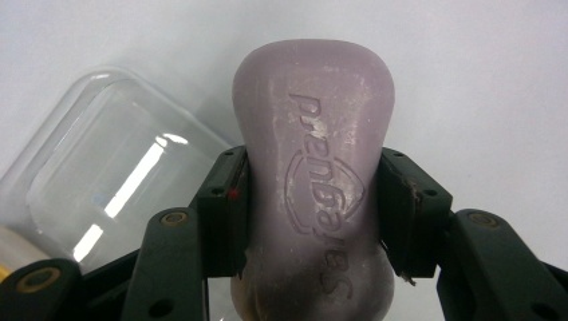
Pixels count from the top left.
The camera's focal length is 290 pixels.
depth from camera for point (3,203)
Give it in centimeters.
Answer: about 14.8 cm
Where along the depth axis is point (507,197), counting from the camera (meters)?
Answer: about 0.149 m
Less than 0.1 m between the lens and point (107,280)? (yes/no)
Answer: yes
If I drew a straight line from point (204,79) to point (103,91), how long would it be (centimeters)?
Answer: about 5.2 cm
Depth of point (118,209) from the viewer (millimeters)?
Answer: about 148 mm
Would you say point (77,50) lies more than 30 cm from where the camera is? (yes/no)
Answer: no
